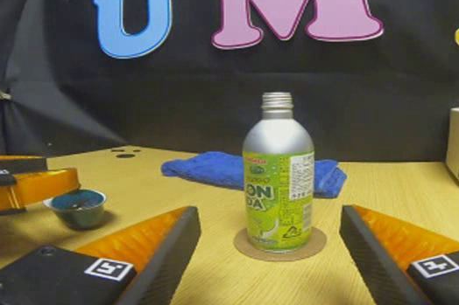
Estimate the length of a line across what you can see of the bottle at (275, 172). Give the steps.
Physical size ≈ 6.1 cm
Edge pixels: (243, 172), (314, 172)
Apparent size = 314 - 243 = 71 px
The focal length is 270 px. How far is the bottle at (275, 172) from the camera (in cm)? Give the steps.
Distance from the camera = focal length · physical size / apparent size = 270 · 6.1 / 71 = 23.2 cm
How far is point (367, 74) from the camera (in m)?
0.496
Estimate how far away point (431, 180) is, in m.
0.406
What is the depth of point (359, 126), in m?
0.538
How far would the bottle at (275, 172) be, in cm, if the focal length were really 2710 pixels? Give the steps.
Distance from the camera = focal length · physical size / apparent size = 2710 · 6.1 / 71 = 232.8 cm
